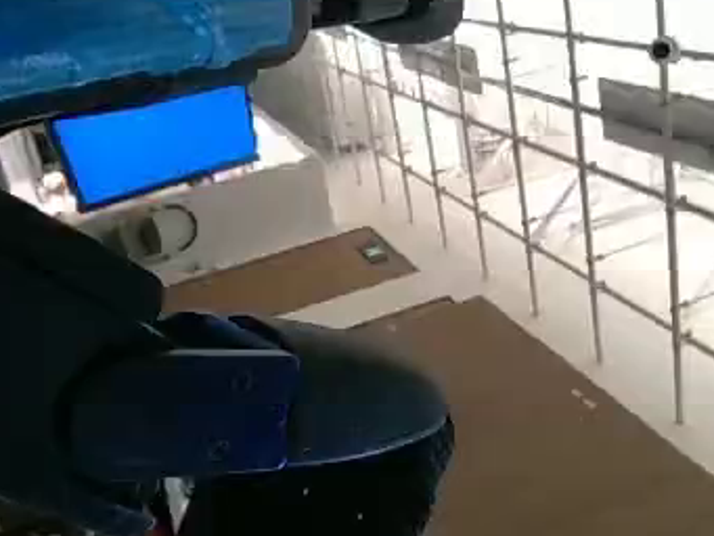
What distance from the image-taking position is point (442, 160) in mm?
4757

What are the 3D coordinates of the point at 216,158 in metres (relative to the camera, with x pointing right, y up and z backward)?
(-0.237, 0.186, -1.367)

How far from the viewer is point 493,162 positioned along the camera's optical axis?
14.546 ft

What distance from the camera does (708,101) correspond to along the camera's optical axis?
3079 mm

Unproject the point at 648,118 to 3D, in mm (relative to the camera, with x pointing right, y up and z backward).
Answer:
(1190, 617, -3393)

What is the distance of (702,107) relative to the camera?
3.141 metres

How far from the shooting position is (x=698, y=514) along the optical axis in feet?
9.039

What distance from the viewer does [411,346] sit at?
3.604 metres

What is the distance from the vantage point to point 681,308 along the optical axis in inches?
138.09

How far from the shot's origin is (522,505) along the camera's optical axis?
9.208 ft

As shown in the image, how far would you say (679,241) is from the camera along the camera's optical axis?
3.508 metres
